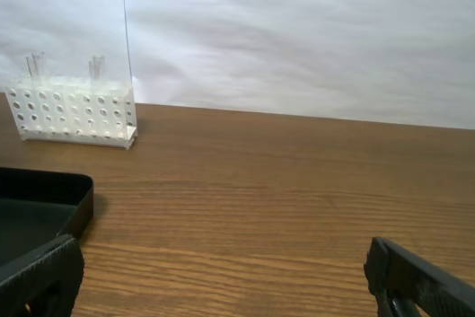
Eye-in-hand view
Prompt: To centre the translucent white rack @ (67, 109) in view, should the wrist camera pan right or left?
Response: left

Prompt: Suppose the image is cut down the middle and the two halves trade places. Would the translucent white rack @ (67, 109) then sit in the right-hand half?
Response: yes

